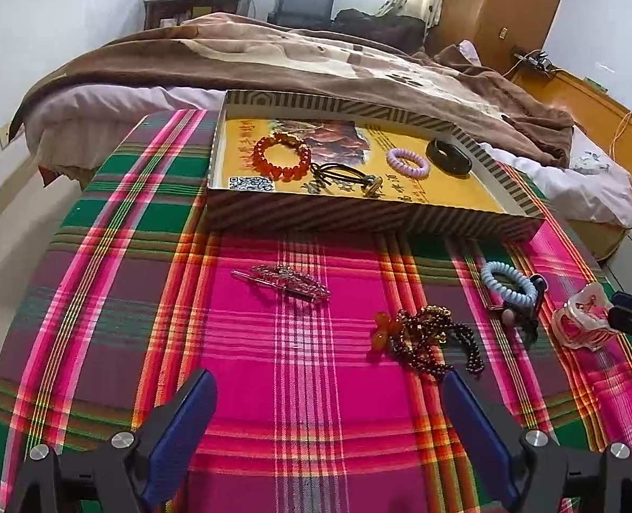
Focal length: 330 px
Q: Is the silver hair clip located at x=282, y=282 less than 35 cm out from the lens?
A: Yep.
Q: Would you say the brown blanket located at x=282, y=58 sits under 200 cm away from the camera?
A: Yep.
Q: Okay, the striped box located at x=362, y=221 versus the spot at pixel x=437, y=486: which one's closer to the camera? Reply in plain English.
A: the spot at pixel x=437, y=486
